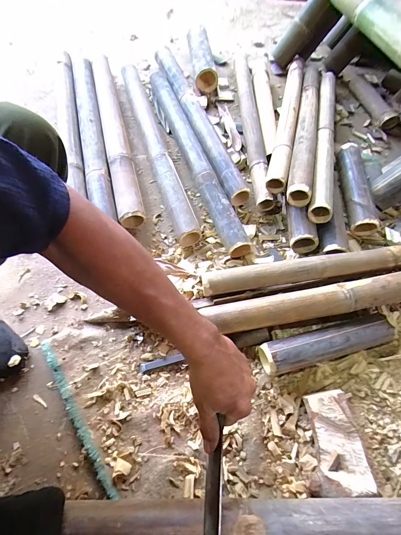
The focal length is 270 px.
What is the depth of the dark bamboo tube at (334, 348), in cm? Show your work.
Endpoints: (261, 362), (393, 328)
Real span ~ 25.5 cm
Span in pixels = sqrt((393 - 261)**2 + (362 - 328)**2) = 136 px
Depth = focal length * real span / span in pixels = 270 * 25.5 / 136 = 50.6 cm
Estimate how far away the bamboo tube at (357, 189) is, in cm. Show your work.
Endpoints: (346, 143), (367, 235)
Real span ~ 23.8 cm
Span in pixels = sqrt((367 - 346)**2 + (235 - 143)**2) = 94 px
Depth = focal length * real span / span in pixels = 270 * 23.8 / 94 = 68.4 cm
